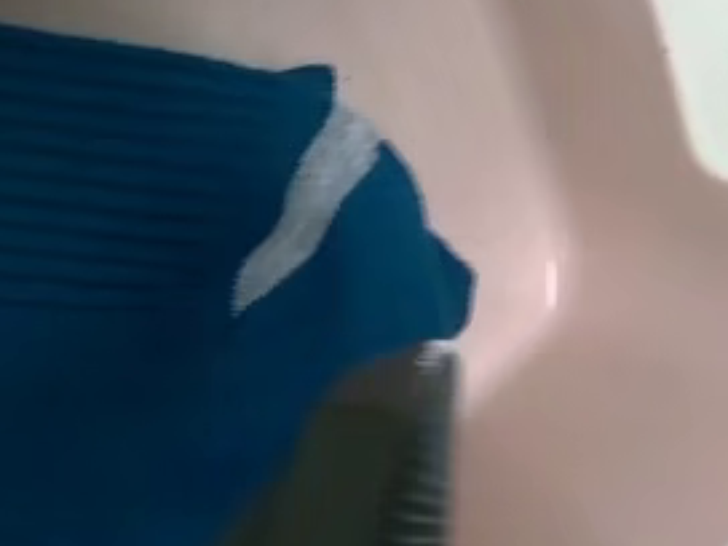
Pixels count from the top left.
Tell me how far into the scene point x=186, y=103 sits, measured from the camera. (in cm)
Approximately 16.5 cm.
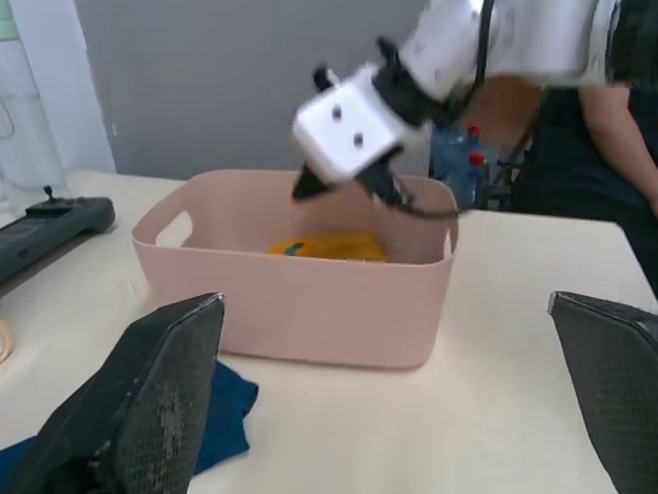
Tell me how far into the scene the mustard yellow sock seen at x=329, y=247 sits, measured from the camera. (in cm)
Approximately 43.9 cm.
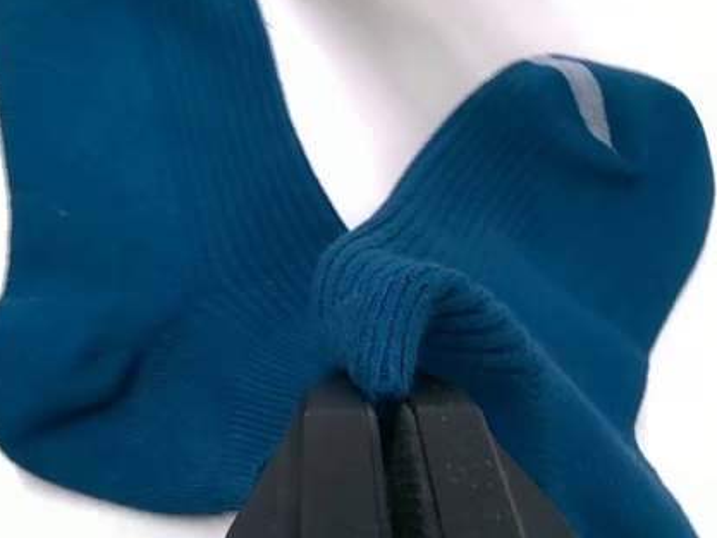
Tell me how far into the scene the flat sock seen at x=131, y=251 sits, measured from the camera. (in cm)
Approximately 15.6 cm.
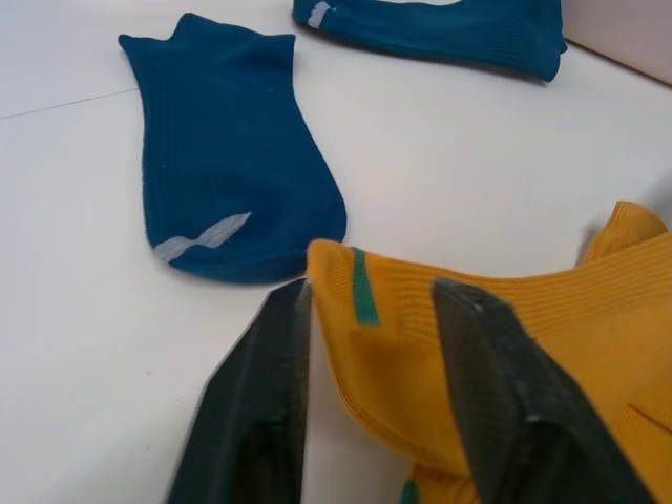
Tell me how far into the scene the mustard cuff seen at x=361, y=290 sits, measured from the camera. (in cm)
Approximately 13.0 cm.
